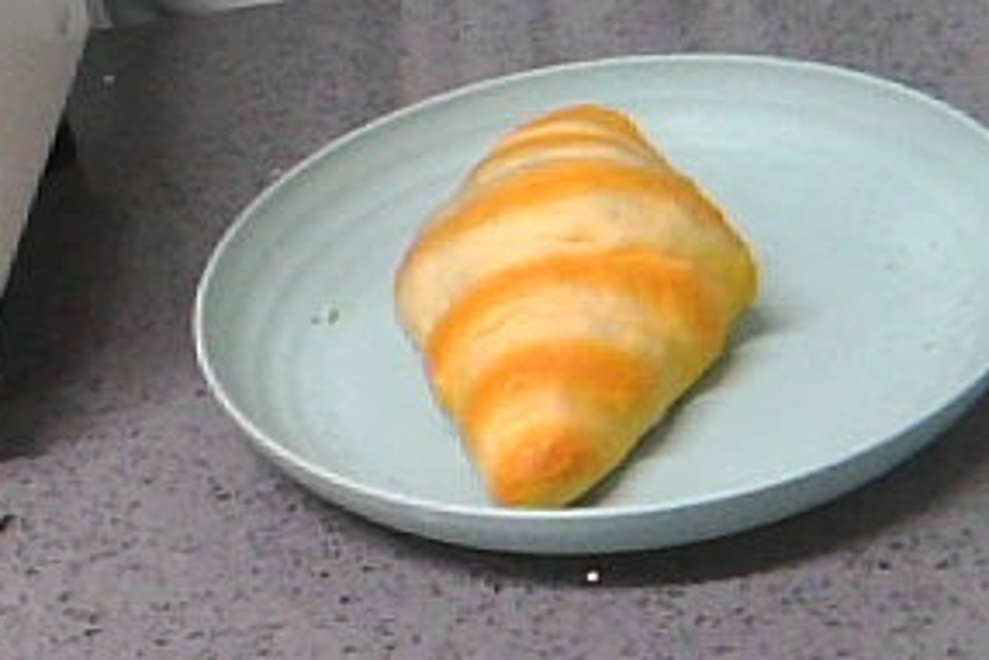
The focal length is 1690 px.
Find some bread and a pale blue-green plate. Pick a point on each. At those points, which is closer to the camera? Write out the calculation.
Bread: at (565, 298), depth ≈ 36.7 cm
Pale blue-green plate: at (897, 229), depth ≈ 42.3 cm
Depths: 36.7 < 42.3
Answer: bread
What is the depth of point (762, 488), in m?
0.326
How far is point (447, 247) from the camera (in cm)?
39.0
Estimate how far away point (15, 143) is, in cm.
45.7
